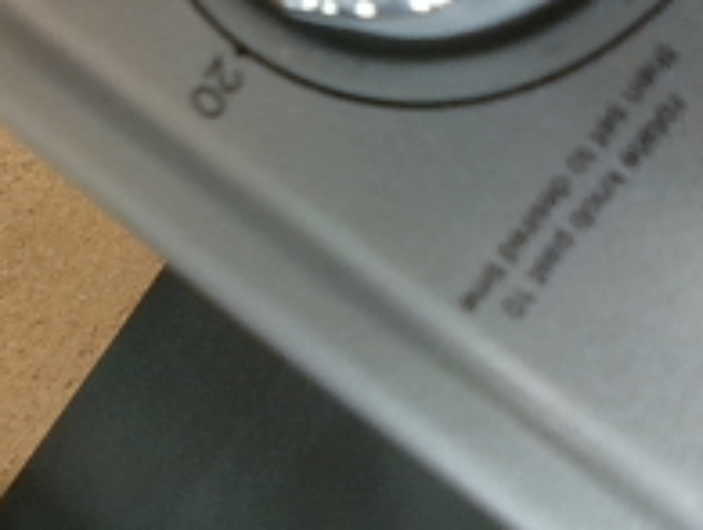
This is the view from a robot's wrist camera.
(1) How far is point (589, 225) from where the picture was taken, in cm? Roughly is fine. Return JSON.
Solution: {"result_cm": 7}
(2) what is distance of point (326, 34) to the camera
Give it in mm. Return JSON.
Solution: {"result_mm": 76}
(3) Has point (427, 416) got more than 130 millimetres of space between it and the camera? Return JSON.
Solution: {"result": false}
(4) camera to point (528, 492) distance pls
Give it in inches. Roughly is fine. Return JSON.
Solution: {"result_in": 3}
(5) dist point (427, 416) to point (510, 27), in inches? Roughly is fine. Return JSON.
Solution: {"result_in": 1}
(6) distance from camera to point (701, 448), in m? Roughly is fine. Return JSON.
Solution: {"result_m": 0.08}
